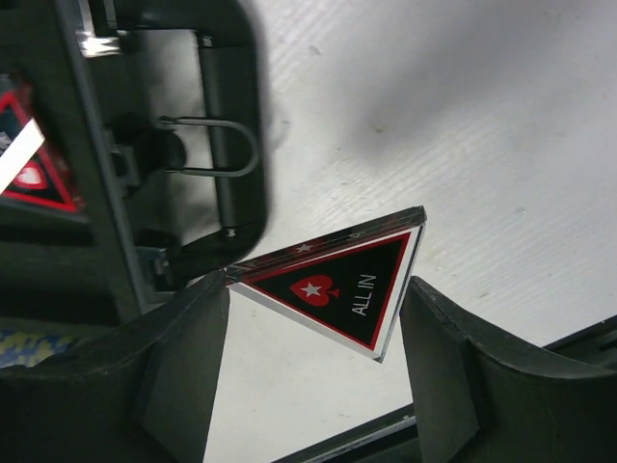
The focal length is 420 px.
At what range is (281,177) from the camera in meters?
0.23

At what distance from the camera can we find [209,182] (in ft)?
0.78

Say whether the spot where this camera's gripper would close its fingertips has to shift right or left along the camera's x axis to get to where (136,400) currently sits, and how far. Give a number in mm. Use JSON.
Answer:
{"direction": "left", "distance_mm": 32}

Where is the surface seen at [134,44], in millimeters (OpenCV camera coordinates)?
(-68, -73, 164)

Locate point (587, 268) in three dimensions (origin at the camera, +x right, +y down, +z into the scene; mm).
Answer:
(155, 21, 225)

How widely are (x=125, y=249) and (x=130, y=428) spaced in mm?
144

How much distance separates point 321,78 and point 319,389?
22.0 cm

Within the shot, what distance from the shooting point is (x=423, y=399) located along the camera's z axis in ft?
0.37

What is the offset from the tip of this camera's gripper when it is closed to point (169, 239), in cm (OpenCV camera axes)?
(-7.3, -1.4, 6.5)

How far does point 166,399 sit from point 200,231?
0.574 ft

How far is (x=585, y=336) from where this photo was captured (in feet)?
0.82

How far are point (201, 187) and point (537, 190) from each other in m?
0.18

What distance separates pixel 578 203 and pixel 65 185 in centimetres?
25.0

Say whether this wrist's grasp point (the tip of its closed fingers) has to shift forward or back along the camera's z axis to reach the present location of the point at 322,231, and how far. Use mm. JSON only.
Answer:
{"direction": "forward", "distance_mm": 92}

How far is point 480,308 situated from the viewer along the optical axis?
0.25 m

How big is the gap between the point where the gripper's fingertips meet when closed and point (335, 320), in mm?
16

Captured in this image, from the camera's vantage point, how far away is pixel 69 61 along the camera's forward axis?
159 millimetres

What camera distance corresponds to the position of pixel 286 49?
19.5cm

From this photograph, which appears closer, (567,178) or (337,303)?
(337,303)

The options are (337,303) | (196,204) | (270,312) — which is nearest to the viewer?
(337,303)

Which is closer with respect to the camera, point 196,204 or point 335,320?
point 335,320

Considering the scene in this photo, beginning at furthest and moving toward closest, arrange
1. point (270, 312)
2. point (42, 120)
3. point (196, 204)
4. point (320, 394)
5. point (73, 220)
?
point (320, 394), point (270, 312), point (196, 204), point (73, 220), point (42, 120)

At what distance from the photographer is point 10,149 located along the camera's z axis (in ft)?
0.61

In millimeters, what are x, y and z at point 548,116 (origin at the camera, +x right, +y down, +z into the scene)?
(112, -54, 190)

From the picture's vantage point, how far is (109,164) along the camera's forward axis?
181 mm

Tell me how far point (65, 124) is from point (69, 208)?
0.04m

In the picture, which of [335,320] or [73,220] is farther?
[73,220]
